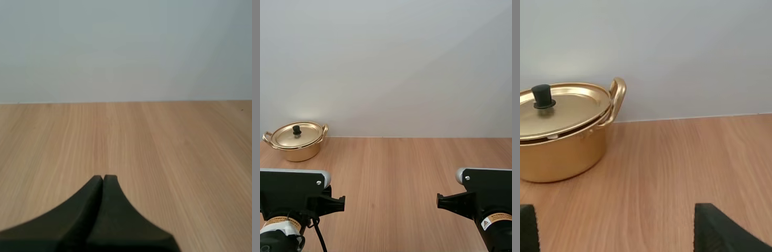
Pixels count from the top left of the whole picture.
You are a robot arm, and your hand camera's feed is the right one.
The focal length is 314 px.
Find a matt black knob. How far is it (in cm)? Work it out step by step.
Pixel: (540, 95)
Edges: (541, 84), (545, 109)
Size in pixels = sqrt((545 - 541)**2 + (109 - 84)**2) = 25 px
Real size ~ 3.1 cm
Distance from the camera = focal length * real size / size in pixels = 314 * 3.1 / 25 = 38.9 cm
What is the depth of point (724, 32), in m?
0.429
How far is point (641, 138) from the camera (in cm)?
45.8
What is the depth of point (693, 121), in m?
0.487
